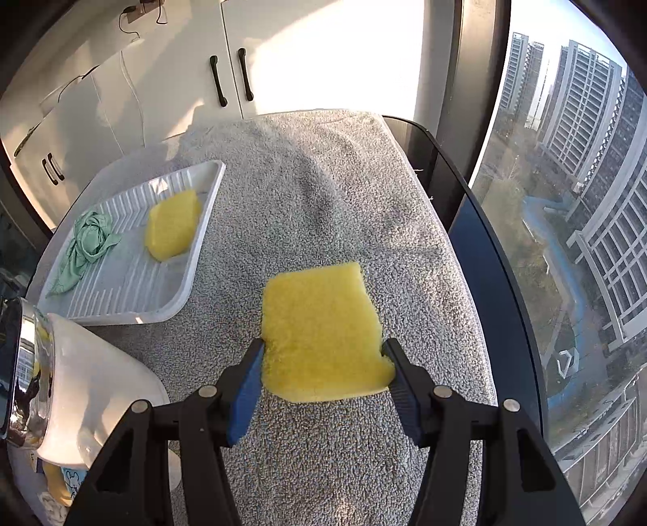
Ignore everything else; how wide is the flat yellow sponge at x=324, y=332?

To fit around the flat yellow sponge at x=324, y=332, the fingers should spread 0.054 m.

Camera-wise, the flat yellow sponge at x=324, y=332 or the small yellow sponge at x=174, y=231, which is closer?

Looking at the flat yellow sponge at x=324, y=332 and the small yellow sponge at x=174, y=231, the camera sits closer to the flat yellow sponge.

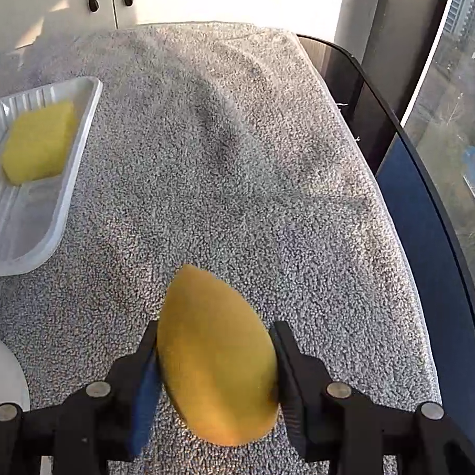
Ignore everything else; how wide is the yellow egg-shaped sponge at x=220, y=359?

To fit around the yellow egg-shaped sponge at x=220, y=359, the fingers should spread 0.036 m.

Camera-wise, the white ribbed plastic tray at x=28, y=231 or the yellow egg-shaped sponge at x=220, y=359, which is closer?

Looking at the white ribbed plastic tray at x=28, y=231 and the yellow egg-shaped sponge at x=220, y=359, the camera sits closer to the yellow egg-shaped sponge.

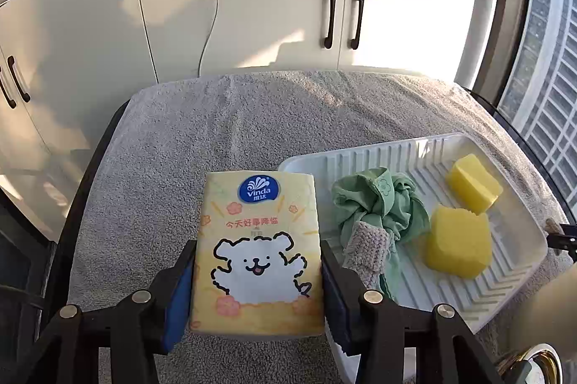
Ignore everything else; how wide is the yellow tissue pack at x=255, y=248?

To fit around the yellow tissue pack at x=255, y=248, the fingers should spread 0.051 m.

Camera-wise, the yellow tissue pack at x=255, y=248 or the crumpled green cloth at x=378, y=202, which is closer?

Looking at the yellow tissue pack at x=255, y=248 and the crumpled green cloth at x=378, y=202, the camera sits closer to the yellow tissue pack.

